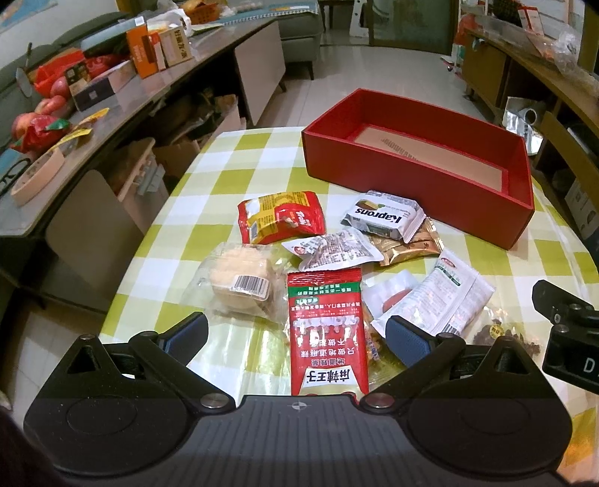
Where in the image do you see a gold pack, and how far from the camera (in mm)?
[409,247], 270 mm

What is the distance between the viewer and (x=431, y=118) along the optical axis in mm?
362

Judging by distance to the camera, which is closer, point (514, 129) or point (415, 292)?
point (415, 292)

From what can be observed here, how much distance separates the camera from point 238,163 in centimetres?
41.1

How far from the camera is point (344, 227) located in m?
0.31

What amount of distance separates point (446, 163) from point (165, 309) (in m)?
0.42

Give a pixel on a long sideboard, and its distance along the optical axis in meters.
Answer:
(113, 100), 0.404 meters

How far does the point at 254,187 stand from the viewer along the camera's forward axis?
0.37 meters

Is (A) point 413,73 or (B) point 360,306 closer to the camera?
(B) point 360,306

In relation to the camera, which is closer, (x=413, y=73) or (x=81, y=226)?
(x=81, y=226)

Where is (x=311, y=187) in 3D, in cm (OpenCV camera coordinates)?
(1.7, -8.6, 35.5)

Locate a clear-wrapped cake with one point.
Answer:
(239, 284)

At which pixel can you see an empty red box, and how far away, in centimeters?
(416,168), 26.4 centimeters

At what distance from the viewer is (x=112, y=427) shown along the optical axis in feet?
0.14

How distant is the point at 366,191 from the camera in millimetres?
331

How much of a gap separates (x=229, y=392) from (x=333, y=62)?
6.078ft

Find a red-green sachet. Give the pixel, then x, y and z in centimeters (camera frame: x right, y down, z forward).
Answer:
[325,330], at (2.0, 5.8, 20.4)

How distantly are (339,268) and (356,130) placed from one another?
28.2 cm

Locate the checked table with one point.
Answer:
(179, 209)

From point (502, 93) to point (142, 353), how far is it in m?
1.21

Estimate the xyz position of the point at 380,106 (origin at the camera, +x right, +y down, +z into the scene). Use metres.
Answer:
(0.135, -0.241, 0.400)

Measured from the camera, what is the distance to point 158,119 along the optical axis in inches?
21.43

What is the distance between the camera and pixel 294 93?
1178 millimetres
